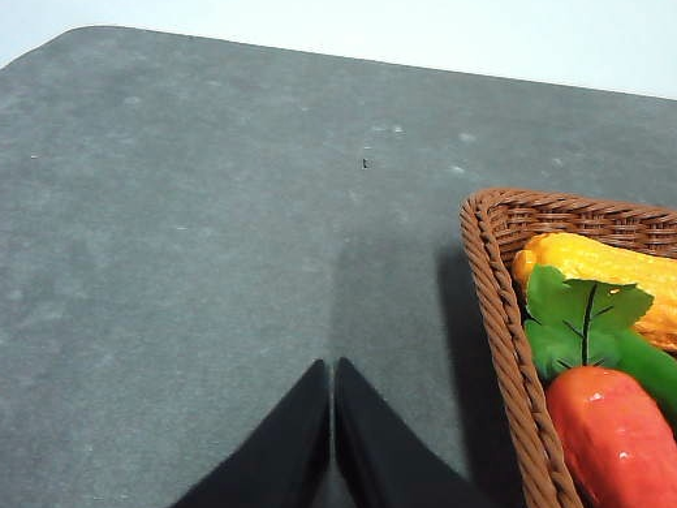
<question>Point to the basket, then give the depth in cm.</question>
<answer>(497, 348), 23.9 cm</answer>
